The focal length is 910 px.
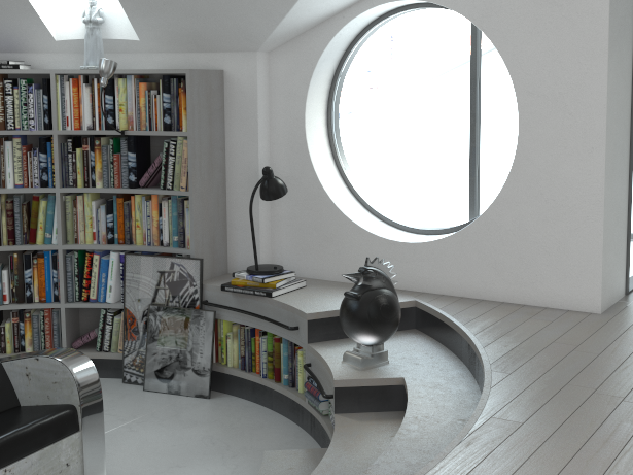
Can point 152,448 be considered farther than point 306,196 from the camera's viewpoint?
No

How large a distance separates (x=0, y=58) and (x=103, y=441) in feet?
9.72

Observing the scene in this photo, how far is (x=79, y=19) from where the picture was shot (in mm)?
6156

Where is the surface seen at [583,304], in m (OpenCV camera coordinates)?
(1.50, 0.38, 5.04)

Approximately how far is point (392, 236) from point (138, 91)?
6.21ft

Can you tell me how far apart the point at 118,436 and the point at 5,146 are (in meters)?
2.12

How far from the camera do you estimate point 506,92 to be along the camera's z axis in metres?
41.3

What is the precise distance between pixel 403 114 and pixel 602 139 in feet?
69.3

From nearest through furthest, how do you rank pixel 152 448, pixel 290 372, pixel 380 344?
pixel 380 344 → pixel 152 448 → pixel 290 372

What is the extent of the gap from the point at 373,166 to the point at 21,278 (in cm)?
2029

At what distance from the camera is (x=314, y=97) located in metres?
5.94

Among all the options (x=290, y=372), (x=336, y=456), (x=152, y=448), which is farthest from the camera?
(x=290, y=372)

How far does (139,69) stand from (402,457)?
3361 millimetres

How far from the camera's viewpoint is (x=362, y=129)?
85.7 ft

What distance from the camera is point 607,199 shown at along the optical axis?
495 centimetres

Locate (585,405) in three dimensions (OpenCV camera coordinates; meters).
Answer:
(1.07, 0.67, 3.59)

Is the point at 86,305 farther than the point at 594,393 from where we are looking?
Yes

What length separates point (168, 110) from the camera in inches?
232

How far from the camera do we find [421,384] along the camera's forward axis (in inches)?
174

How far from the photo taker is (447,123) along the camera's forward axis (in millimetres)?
25409

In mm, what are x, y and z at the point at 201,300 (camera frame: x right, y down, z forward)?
(-729, 397, 5934)

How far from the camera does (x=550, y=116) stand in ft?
16.4
